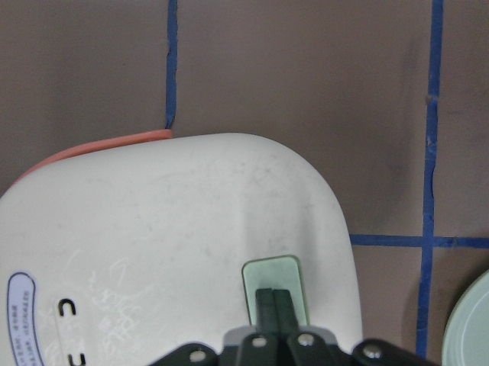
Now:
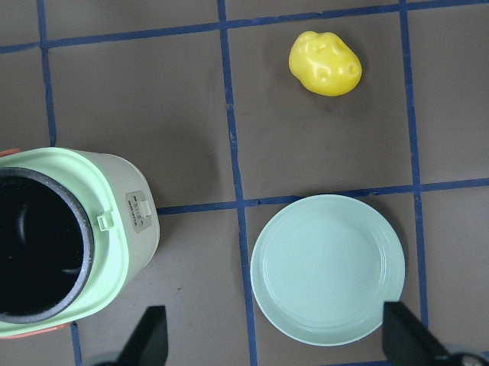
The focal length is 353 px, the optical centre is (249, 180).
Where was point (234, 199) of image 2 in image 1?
[419, 233]
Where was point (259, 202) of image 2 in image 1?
[455, 242]
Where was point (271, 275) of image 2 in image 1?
[465, 351]
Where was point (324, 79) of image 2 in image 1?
out of view
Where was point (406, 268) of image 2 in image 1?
out of view
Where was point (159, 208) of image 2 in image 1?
hidden
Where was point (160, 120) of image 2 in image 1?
[327, 108]
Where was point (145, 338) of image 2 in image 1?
on the gripper
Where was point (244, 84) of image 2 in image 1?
[459, 69]
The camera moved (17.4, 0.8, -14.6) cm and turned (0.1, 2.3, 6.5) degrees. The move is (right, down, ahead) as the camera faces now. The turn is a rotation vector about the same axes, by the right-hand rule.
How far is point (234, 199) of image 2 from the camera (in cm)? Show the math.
In image 1: (419, 233)
Lens distortion: small
With the camera's turn undone = (419, 233) rotated by (-0.1, -2.3, -6.5) degrees = (407, 214)
Parallax in x = 407 - 234 = 173 px
Pixels from centre = 407 - 249 = 158 px
Depth = (focal length · move right - pixels from centre · move ahead) / parallax = (353 · 17.4 - 158 · (-14.6)) / 173 = (6142.2 - (-2306.8)) / 173 = 8449 / 173 = 48.8 cm
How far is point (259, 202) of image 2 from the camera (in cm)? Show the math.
In image 1: (455, 242)
Lens distortion: small
With the camera's turn undone = (455, 242) rotated by (-0.1, -2.3, -6.5) degrees = (442, 219)
Parallax in x = 442 - 259 = 183 px
Pixels from centre = 442 - 249 = 193 px
Depth = (focal length · move right - pixels from centre · move ahead) / parallax = (353 · 17.4 - 193 · (-14.6)) / 183 = (6142.2 - (-2817.8)) / 183 = 8960 / 183 = 49.0 cm
